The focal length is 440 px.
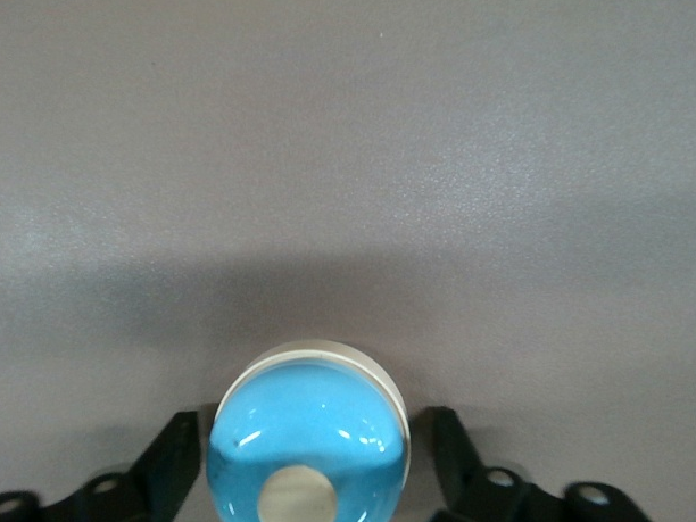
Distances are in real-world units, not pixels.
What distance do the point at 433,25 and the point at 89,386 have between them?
0.561 feet

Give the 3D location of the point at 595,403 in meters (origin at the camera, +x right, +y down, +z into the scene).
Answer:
(0.083, 0.048, 0.147)

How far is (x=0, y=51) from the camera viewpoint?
0.491ft

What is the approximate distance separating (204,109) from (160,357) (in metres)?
0.087

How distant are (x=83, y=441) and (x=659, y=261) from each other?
20.8 cm

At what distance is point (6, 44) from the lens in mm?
150

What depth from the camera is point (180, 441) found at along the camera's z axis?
0.134 metres

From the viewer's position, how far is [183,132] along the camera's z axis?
0.487 ft

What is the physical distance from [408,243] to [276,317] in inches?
2.02

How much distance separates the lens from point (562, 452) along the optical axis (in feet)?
0.487

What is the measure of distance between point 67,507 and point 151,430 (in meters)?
0.049

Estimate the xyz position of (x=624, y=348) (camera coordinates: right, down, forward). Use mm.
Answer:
(92, 29, 146)

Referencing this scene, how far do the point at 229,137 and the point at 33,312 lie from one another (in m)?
0.093

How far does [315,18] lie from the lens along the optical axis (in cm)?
14.5

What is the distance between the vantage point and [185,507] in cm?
15.5

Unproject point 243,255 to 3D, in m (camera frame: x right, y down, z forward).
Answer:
(-0.035, -0.002, 0.150)

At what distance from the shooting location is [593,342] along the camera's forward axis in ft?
0.480

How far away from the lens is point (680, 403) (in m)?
0.146
